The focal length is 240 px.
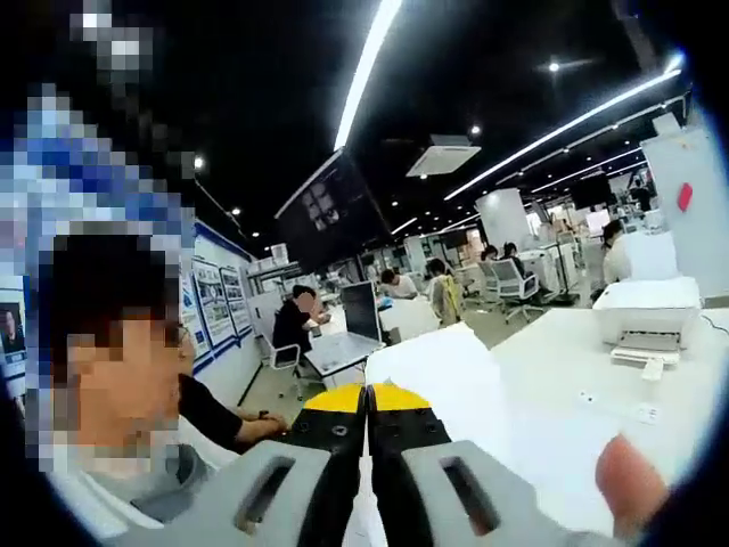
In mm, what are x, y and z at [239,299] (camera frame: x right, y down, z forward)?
(-2234, 406, 3835)

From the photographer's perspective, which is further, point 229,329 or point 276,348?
point 229,329

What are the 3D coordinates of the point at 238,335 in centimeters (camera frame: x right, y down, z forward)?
(-196.1, 91.7, 325.7)

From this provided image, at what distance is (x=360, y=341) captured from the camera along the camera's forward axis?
96.4 cm

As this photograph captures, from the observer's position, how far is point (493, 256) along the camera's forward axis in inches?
128.80

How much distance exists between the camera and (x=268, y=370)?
359.9 cm

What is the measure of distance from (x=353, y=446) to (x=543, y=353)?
841 millimetres

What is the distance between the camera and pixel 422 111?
2228mm

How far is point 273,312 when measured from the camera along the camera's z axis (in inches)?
168.74

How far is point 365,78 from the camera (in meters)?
1.332

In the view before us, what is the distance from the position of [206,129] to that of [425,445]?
259.8cm

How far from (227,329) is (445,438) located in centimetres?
350.2

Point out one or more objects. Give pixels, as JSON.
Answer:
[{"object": "white table", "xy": [592, 422]}, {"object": "printer", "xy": [647, 319]}]

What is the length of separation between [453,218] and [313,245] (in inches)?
190.38

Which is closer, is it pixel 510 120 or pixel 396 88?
pixel 396 88

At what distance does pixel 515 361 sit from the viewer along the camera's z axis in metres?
0.653

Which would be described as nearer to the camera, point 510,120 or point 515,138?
point 510,120

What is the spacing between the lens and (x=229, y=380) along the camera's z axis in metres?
2.403
